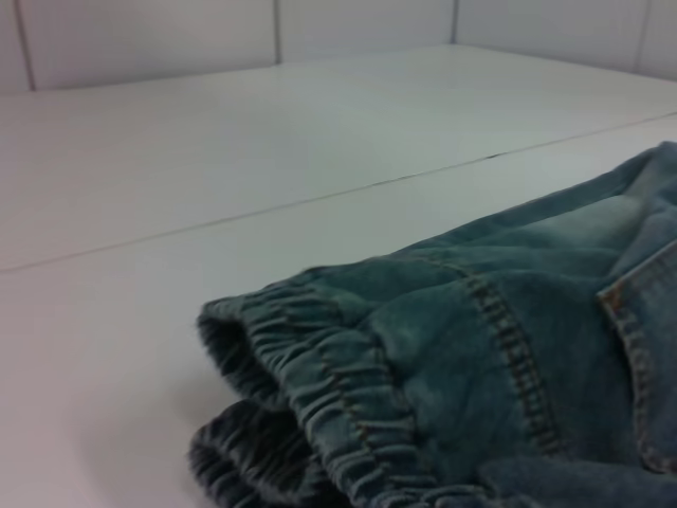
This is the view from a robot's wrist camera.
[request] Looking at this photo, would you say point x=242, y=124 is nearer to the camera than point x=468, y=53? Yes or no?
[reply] yes
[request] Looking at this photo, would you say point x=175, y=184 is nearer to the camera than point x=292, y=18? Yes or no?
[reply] yes
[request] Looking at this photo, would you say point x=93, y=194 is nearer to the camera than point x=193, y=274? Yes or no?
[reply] no
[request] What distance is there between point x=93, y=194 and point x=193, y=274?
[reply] 18.5 cm
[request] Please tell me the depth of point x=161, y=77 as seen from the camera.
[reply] 98.1 cm
